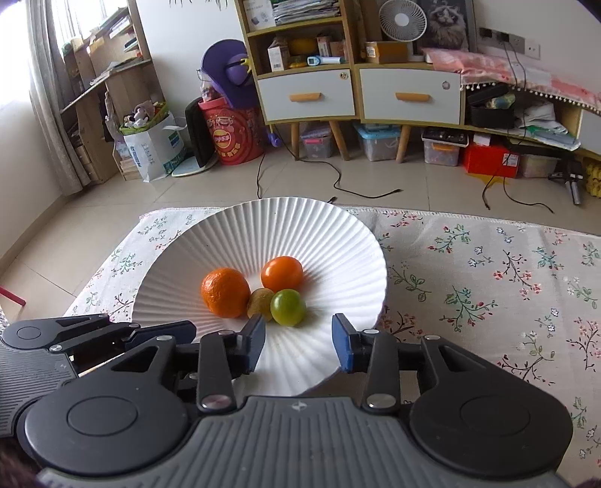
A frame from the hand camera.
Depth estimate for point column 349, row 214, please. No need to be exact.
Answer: approximately 24 centimetres
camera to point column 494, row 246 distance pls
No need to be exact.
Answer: approximately 23 centimetres
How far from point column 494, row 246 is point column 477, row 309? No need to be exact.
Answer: approximately 8 centimetres
